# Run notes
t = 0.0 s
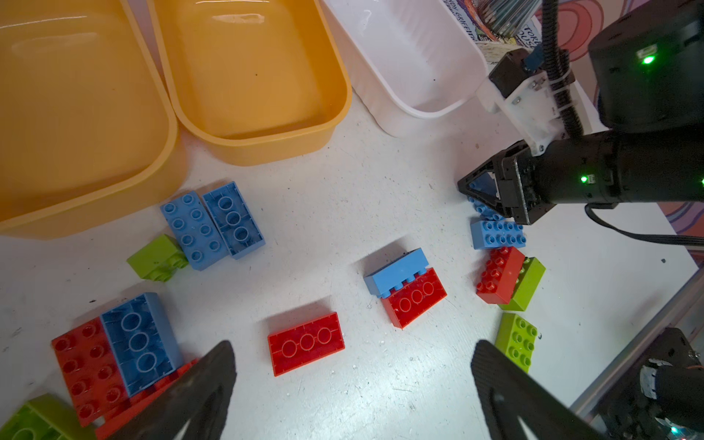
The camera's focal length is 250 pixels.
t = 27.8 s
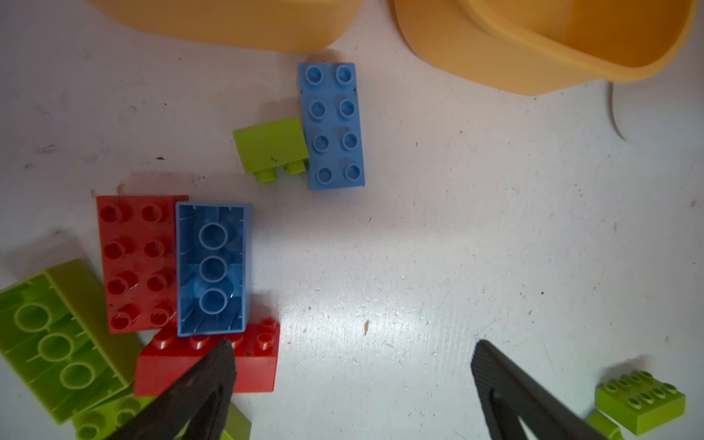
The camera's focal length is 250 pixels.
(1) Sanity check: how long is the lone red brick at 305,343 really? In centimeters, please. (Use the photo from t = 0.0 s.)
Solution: 6
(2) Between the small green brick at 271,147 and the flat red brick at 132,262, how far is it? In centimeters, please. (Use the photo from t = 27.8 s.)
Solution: 9
